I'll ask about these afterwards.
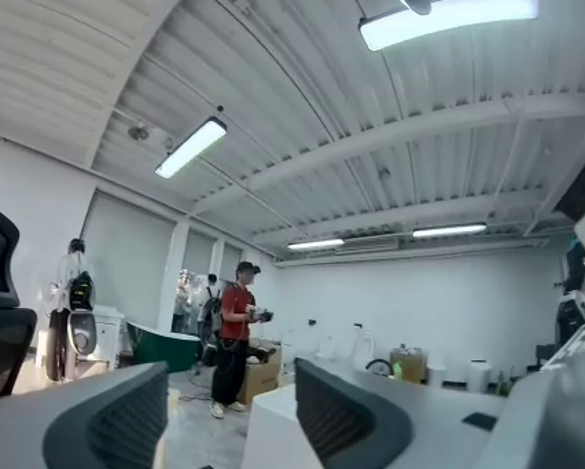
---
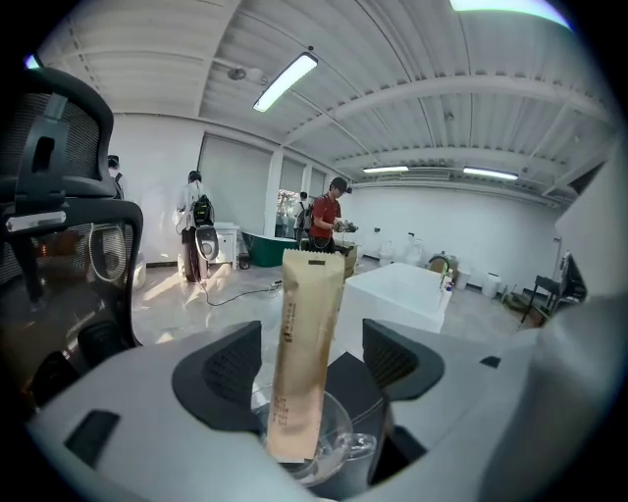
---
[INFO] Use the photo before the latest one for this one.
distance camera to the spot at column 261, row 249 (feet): 17.1
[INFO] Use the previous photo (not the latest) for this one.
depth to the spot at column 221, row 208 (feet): 12.1
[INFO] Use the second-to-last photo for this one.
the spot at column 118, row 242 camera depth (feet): 8.2
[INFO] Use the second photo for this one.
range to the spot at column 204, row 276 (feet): 5.9
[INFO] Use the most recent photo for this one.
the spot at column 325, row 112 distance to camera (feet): 5.6
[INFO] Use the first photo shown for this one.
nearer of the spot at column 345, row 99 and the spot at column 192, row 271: spot at column 345, row 99
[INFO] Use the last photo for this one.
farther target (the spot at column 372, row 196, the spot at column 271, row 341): spot at column 372, row 196
